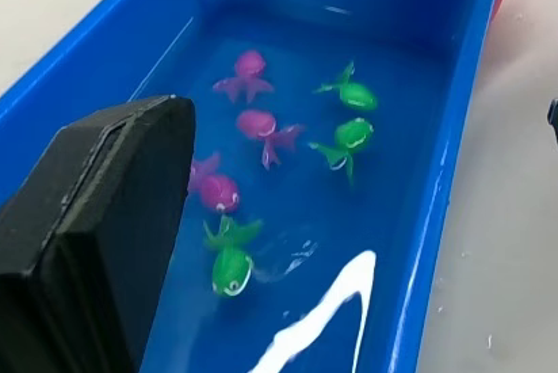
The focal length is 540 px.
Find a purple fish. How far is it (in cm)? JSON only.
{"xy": [217, 190], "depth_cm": 26.6}
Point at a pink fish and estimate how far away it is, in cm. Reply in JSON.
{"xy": [248, 80], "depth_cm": 32.8}
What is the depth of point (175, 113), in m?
0.087
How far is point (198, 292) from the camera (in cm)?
23.7
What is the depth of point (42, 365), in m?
0.062
